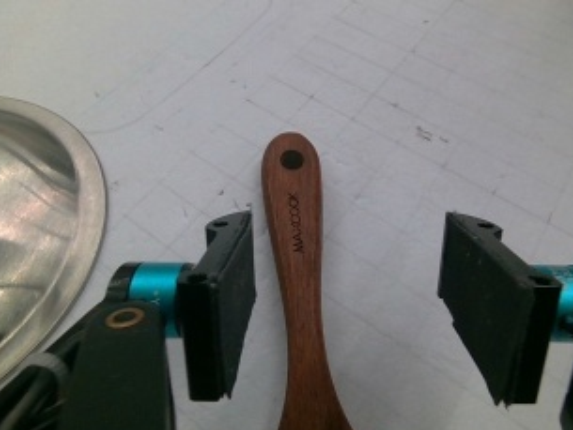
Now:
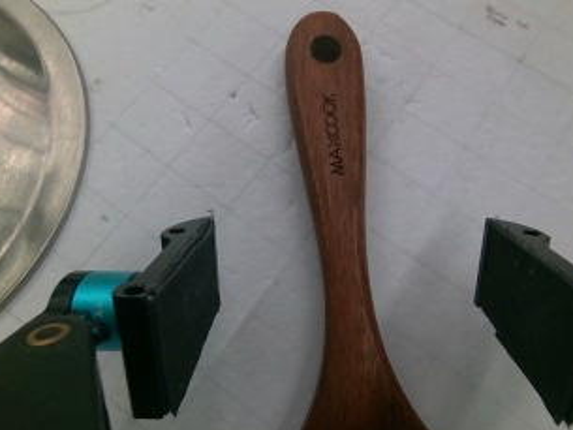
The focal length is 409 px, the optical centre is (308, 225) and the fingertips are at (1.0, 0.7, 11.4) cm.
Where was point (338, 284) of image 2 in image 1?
[297, 337]
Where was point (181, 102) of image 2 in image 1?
[180, 198]
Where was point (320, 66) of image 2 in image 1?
[287, 172]
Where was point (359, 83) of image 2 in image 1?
[317, 185]
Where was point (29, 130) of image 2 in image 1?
[59, 222]
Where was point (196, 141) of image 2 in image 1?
[191, 228]
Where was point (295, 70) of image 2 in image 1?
[269, 175]
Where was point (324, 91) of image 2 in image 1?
[289, 190]
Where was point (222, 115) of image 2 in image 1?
[212, 208]
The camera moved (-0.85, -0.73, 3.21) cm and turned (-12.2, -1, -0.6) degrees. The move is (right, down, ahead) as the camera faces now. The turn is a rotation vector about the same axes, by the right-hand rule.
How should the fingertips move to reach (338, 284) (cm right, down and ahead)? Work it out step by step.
In image 1: (297, 337)
Lens distortion: small
Corrected for the turn = (297, 337) rotated by (12.2, 1, 0.6) degrees = (304, 247)
Disparity in y = 247 − 284 = -37 px
Pixels from centre = 247 − 225 = 22 px
Depth = (focal length × move down − pixels from centre × move ahead) ÷ disparity = (409 × (-0.73) − 22 × 3.21) ÷ (-37) = (-298.57 − 70.62) ÷ (-37) = -369.19 ÷ (-37) = 10.0 cm
Right of the camera = (x − centre x) × depth ÷ focal length = (338 − 308) × 10.0 ÷ 409 = 0.7 cm
Down from the camera = (y − centre y) × depth ÷ focal length = (284 − 225) × 10.0 ÷ 409 = 1.4 cm
Offset = (right, down, depth) − fingertips = (0.7, 1.4, 10.0) − (1.0, 0.7, 11.4) = (-0.3, 0.7, -1.4) cm
Would the fingertips close on that exact spot? yes
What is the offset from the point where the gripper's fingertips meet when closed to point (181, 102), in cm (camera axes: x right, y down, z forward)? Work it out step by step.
In image 1: (180, 198)
Lens distortion: small
Corrected for the turn = (180, 198) rotated by (12.2, 1, 0.6) degrees = (184, 107)
Disparity in y = 107 − 102 = 5 px, too small to triangulate
Depth by eye ≈ 13.0 cm
Right of the camera = (x − centre x) × depth ÷ focal length = (181 − 308) × 13.0 ÷ 409 = -4.0 cm
Down from the camera = (y − centre y) × depth ÷ focal length = (102 − 225) × 13.0 ÷ 409 = -3.9 cm
Offset = (right, down, depth) − fingertips = (-4.0, -3.9, 13.0) − (1.0, 0.7, 11.4) = (-5.0, -4.6, 1.6) cm
Would the fingertips close on that exact spot? no
